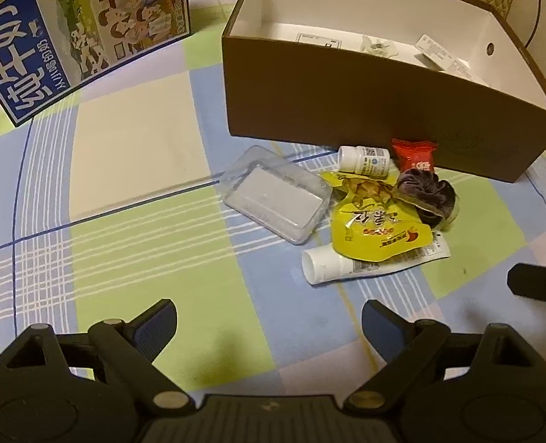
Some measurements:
Query: Determine the distance from the checked tablecloth at pixel 121,172 to the red snack packet at pixel 414,155.
[a] 114 millimeters
[b] 287 millimeters
[c] 455 millimeters
[d] 180 millimeters
Result: b
Query: What is the distance between the white tube at pixel 349,263 and the dark purple scrunchie at pixel 426,196, measured point to point?
[a] 122 millimeters
[b] 83 millimeters
Result: b
Query: depth from camera for the white pill bottle at pixel 363,160
[a] 701 millimeters
[b] 300 millimeters
[c] 459 millimeters
[d] 196 millimeters
Result: b
Query: What's the depth of the white tube at pixel 349,263 in this frame?
[a] 129 millimeters
[b] 249 millimeters
Result: b
Query: Straight-line distance, the blue milk carton box at pixel 67,19 to the yellow pouch at pixel 376,230?
[a] 396 millimeters
[b] 214 millimeters
Result: a
Query: Need depth of the brown cardboard box at pixel 367,109 from the camera.
[a] 32 millimeters
[b] 134 millimeters
[c] 65 millimeters
[d] 275 millimeters
Result: d
Query: Please tell me whether the red snack packet at pixel 414,155 or the dark purple scrunchie at pixel 426,196 is farther from the camera.
[a] the red snack packet
[b] the dark purple scrunchie
Result: a
Query: camera to the blue milk carton box at pixel 67,19 distance pls
[a] 151 millimeters
[b] 274 millimeters
Result: b
